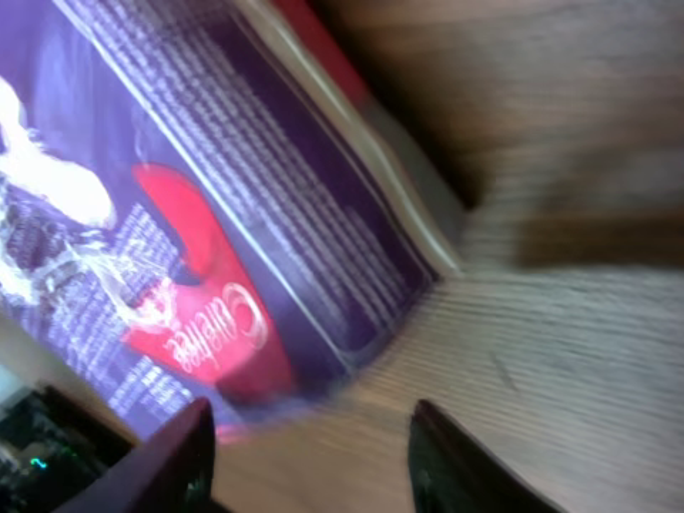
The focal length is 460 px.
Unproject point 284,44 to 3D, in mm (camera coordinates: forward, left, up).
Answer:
(79, 10, 36)

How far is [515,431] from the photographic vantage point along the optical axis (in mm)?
135

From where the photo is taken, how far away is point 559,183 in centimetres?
9.2

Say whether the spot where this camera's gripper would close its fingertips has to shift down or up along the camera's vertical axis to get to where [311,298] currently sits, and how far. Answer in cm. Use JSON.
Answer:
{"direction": "up", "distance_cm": 2.7}

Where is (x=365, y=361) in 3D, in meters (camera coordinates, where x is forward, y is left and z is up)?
(0.083, -0.004, -0.019)

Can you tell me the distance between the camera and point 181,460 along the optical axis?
0.070 metres

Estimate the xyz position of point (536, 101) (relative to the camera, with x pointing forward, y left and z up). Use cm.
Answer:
(8.6, -3.5, 2.8)

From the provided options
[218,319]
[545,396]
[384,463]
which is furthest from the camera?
[384,463]

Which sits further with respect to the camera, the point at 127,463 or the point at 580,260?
the point at 580,260

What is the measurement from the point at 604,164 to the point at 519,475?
10.1 cm

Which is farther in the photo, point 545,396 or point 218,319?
point 545,396

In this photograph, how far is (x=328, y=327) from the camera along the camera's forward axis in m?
0.081

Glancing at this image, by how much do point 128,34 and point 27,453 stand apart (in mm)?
519

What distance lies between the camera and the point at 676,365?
0.099 m

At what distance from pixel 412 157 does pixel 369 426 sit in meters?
0.117

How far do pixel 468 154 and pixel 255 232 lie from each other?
4.9cm

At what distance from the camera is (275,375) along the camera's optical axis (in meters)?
0.087

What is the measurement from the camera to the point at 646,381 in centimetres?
10.4

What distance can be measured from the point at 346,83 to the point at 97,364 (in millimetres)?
88

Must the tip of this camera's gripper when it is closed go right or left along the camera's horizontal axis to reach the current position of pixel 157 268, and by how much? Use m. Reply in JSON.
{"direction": "left", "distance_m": 0.028}

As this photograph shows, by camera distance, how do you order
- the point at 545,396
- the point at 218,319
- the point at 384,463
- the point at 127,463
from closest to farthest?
the point at 127,463
the point at 218,319
the point at 545,396
the point at 384,463

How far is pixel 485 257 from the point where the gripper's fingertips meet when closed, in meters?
0.055

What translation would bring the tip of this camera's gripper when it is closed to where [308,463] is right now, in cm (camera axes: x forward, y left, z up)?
(13.1, 1.0, -6.7)

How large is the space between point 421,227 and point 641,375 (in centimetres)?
6.2

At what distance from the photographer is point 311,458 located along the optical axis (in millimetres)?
219

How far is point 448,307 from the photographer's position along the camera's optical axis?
4.87 inches
